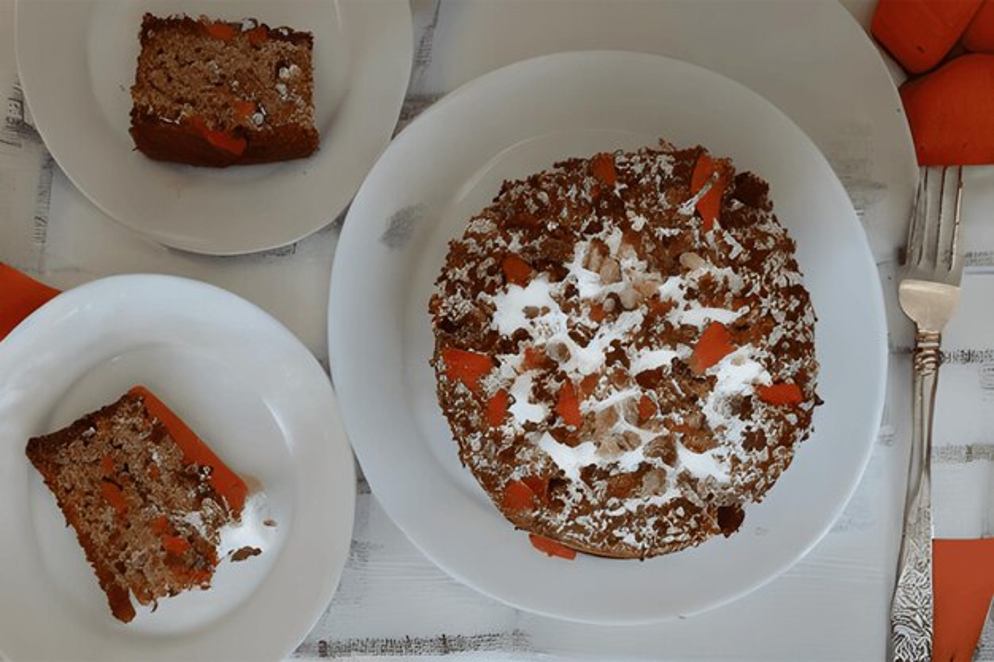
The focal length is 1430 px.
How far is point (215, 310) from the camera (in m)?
0.62
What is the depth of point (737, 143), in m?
0.62
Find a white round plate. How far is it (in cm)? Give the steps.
Position in the image: (405, 342)
Edges: (448, 99), (748, 589)
Size in pixels = √((748 − 448)² + (589 − 99)²) = 575 px
Actual size ≈ 24.9 cm
Distance from the camera = focal length × actual size ÷ size in pixels = 1430 × 24.9 ÷ 575 = 61.9 cm
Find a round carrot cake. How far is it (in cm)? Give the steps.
Position in the image: (626, 350)
Edges: (610, 556), (645, 150)
Size in pixels = √((645 − 610)² + (556 − 150)²) = 408 px
Actual size ≈ 15.7 cm
Distance from the camera = focal length × actual size ÷ size in pixels = 1430 × 15.7 ÷ 408 = 55.0 cm
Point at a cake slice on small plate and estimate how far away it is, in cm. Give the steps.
Position in the image: (140, 499)
Edges: (86, 415), (202, 588)
Size in pixels = √((202 − 86)² + (588 − 415)²) = 208 px
Actual size ≈ 9.1 cm
Distance from the camera = focal length × actual size ÷ size in pixels = 1430 × 9.1 ÷ 208 = 62.6 cm
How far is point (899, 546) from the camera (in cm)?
64.7
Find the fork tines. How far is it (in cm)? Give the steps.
Position in the image: (936, 219)
Edges: (928, 267), (943, 165)
Size in pixels = √((943 − 928)² + (267 − 165)²) = 103 px
Actual size ≈ 4.5 cm
Distance from the camera = focal length × actual size ÷ size in pixels = 1430 × 4.5 ÷ 103 = 62.5 cm
